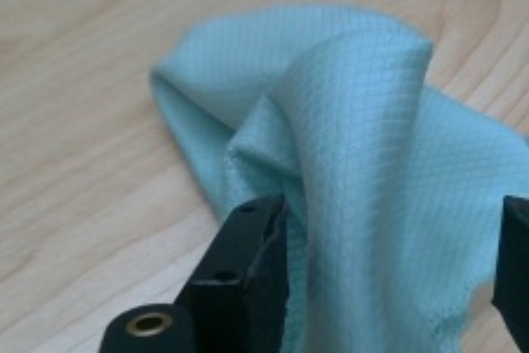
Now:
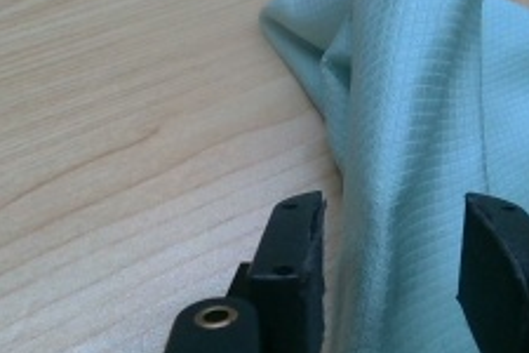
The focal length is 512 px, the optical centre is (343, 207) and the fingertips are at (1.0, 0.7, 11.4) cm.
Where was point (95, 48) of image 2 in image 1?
out of view
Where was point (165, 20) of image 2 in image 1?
[49, 109]
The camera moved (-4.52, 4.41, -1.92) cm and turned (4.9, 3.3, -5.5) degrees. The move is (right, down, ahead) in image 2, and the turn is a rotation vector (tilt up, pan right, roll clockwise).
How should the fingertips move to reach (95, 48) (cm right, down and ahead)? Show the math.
In image 1: out of view, so can't triangulate
Depth by eye ≈ 18.6 cm
Right of the camera = (x − centre x) × depth / focal length = (95 − 343) × 18.6 / 512 = -9.0 cm
Down from the camera = (y − centre y) × depth / focal length = (48 − 207) × 18.6 / 512 = -5.8 cm
Offset = (right, down, depth) − fingertips = (-9.0, -5.8, 18.6) − (1.0, 0.7, 11.4) = (-10.0, -6.5, 7.2) cm
Between the fingers? no
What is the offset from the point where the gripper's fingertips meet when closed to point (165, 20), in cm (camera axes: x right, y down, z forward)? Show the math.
In image 1: (49, 109)
Lens distortion: small
With the camera's turn undone = (49, 109) rotated by (-4.9, -3.3, 5.5) degrees = (22, 122)
Shift in x = 22 − 165 = -143 px
Pixels from centre = 22 − 343 = -321 px
Depth = (focal length × move right − pixels from centre × move ahead) / shift = (512 × (-4.52) − (-321) × (-1.92)) / (-143) = (-2314.24 − 616.32) / (-143) = -2930.56 / (-143) = 20.5 cm
Right of the camera = (x − centre x) × depth / focal length = (165 − 343) × 20.5 / 512 = -7.1 cm
Down from the camera = (y − centre y) × depth / focal length = (20 − 207) × 20.5 / 512 = -7.5 cm
Offset = (right, down, depth) − fingertips = (-7.1, -7.5, 20.5) − (1.0, 0.7, 11.4) = (-8.1, -8.2, 9.1) cm
Between the fingers? no
